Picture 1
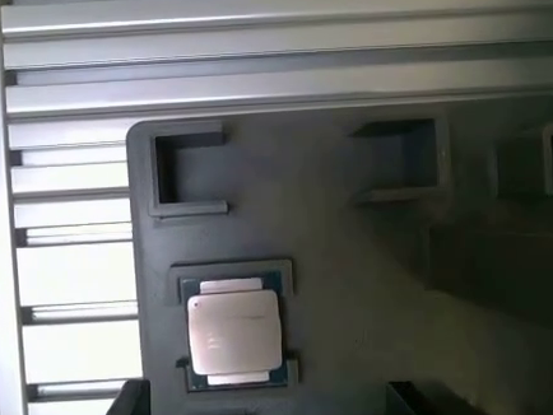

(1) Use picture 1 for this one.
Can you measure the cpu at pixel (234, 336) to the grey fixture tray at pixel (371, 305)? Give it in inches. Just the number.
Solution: 2.7
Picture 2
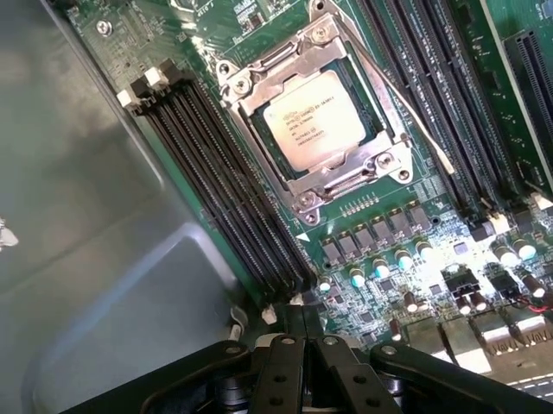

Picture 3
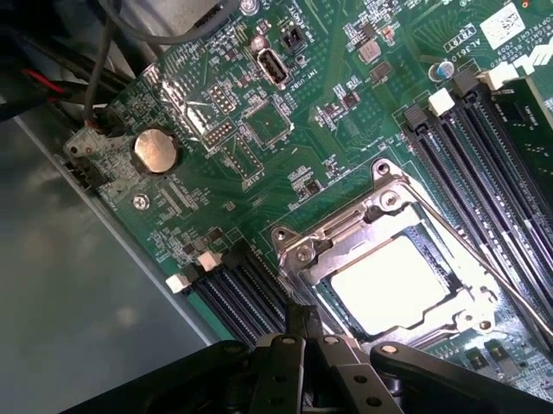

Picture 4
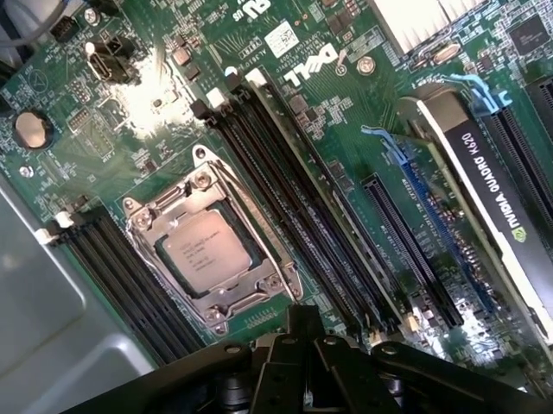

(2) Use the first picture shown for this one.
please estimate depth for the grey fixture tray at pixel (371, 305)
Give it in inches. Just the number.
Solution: 9.6
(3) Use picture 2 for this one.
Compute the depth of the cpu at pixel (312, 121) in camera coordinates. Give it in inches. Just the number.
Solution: 6.8
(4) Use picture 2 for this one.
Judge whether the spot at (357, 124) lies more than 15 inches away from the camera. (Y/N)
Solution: N
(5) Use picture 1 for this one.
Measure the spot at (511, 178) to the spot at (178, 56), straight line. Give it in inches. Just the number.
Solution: 6.5
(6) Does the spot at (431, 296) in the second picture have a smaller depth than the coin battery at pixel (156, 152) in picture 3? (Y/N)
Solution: N
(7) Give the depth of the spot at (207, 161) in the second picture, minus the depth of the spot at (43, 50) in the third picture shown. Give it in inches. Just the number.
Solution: 1.8
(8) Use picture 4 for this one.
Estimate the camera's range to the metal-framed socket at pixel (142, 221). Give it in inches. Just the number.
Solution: 7.7
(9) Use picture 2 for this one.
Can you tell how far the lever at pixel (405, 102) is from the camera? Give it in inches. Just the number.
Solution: 6.5
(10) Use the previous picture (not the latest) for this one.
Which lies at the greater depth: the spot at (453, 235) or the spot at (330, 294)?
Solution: spot at (330, 294)
